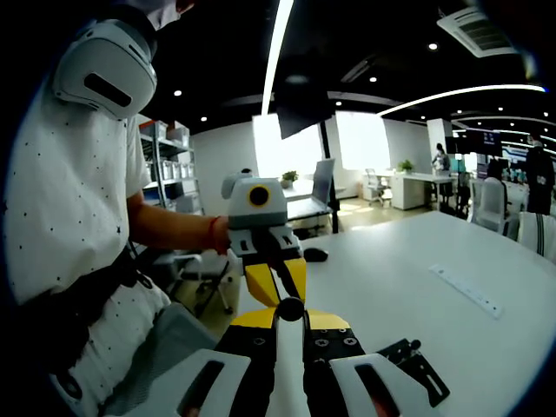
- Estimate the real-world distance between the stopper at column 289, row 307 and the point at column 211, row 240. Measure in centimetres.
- 24.8cm.
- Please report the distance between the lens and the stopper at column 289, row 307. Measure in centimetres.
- 11.7cm.
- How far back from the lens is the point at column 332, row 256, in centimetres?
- 65.3cm.
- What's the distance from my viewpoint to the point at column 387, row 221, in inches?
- 121.5in.
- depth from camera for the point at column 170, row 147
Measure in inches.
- 84.9in.
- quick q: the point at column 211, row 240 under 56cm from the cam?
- Yes.
